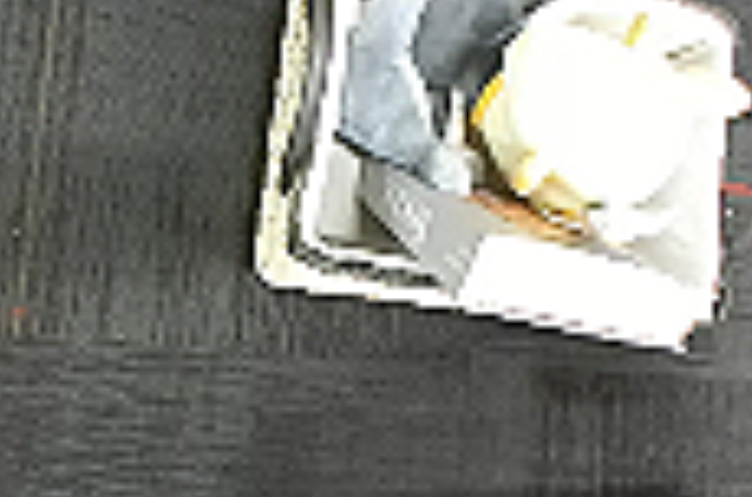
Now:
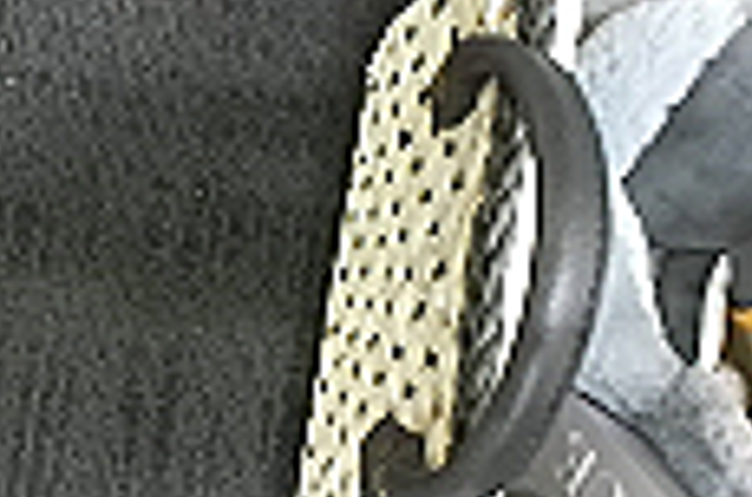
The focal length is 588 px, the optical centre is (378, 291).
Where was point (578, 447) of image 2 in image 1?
[389, 184]
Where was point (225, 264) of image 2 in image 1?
[209, 121]
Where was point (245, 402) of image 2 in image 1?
[224, 199]
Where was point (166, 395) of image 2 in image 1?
[179, 191]
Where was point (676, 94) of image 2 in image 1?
[420, 5]
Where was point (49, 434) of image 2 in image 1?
[117, 209]
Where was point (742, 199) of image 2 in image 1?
[452, 53]
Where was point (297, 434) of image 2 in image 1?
[254, 220]
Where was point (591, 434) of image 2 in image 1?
[394, 177]
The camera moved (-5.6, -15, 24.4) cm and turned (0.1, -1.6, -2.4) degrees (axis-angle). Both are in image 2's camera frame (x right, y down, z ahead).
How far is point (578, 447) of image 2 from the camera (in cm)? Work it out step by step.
Match in image 1: (389, 184)
Lens distortion: small
With the camera's turn undone = (389, 184) rotated by (-0.1, 1.6, 2.4) degrees = (410, 186)
Shift in y = 186 − 447 = -261 px
Pixels from centre = 186 − 291 = -105 px
Depth = (focal length × move down − pixels from centre × move ahead) / shift = (588 × (-15) − (-105) × 24.4) / (-261) = (-8820 − (-2562)) / (-261) = -6258 / (-261) = 24.0 cm
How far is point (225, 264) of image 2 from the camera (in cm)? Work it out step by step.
Match in image 1: (209, 121)
Lens distortion: small
With the camera's turn undone = (209, 121) rotated by (-0.1, 1.6, 2.4) degrees = (234, 117)
Shift in y = 117 − 264 = -147 px
Pixels from centre = 117 − 291 = -174 px
Depth = (focal length × move down − pixels from centre × move ahead) / shift = (588 × (-15) − (-174) × 24.4) / (-147) = (-8820 − (-4245.6)) / (-147) = -4574.4 / (-147) = 31.1 cm
